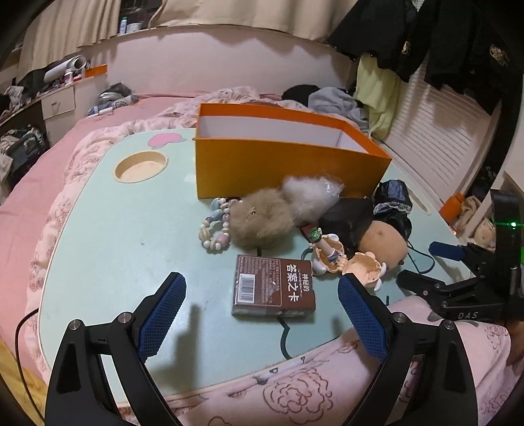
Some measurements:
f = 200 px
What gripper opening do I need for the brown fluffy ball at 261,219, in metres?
0.055

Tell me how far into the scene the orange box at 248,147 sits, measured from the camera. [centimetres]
16.8

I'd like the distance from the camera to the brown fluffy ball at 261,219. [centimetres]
15.8

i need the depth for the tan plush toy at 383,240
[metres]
0.162

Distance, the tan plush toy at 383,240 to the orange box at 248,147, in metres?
0.150

